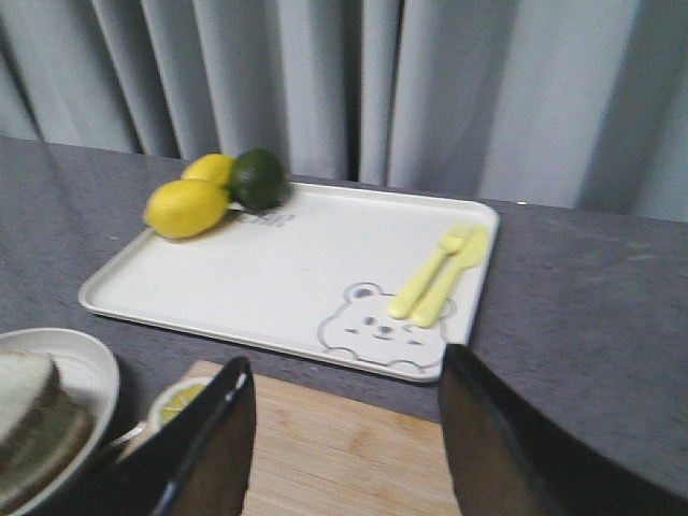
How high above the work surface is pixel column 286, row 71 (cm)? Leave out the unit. 13.4
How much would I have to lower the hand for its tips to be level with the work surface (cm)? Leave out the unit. 23.9
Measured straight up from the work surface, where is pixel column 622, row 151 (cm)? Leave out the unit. 6.2
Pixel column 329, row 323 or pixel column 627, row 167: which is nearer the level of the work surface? pixel column 329, row 323
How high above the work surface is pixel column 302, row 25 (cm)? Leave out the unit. 19.2
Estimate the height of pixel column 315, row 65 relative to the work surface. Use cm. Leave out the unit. 14.8
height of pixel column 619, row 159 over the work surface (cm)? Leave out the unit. 5.3
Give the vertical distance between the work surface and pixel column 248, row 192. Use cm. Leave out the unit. 3.8
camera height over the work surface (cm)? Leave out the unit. 33.3
